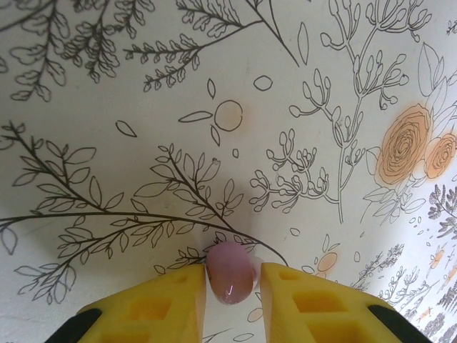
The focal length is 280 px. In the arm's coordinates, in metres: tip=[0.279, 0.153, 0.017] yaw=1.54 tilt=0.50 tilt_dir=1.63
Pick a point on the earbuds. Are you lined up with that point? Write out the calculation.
Earbuds: pixel (230, 273)
Going straight down, the gripper lands at: (234, 277)
Gap right in the picture ≈ -0.003 m
Gap up in the picture ≈ 0.006 m
Picture right, in the arm's axes = (cos(yaw), sin(yaw)) = (cos(1.54), sin(1.54)) = (0.031, 1.000)
Picture up, in the arm's axes = (-sin(yaw), cos(yaw)) = (-1.000, 0.031)
Move = gap right × picture right + gap up × picture up = -0.003 × (0.031, 1.000) + 0.006 × (-1.000, 0.031) = (-0.006, -0.003) m
Target = tip + move = (0.279, 0.153) + (-0.006, -0.003) = (0.273, 0.150) m
Distance to move = √((-0.006)² + (-0.003)²) = 0.007 m
Lined up (within 0.02 m)? 0.007 < 0.02, so yes
